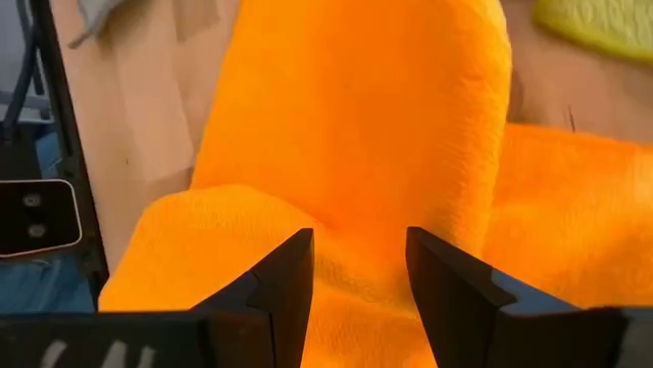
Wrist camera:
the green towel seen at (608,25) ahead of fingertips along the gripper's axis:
0.028 m.
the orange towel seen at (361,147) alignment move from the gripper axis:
Right 0.002 m / up 0.023 m.
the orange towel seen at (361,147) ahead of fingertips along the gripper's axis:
0.035 m.
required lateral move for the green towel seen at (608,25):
Right.
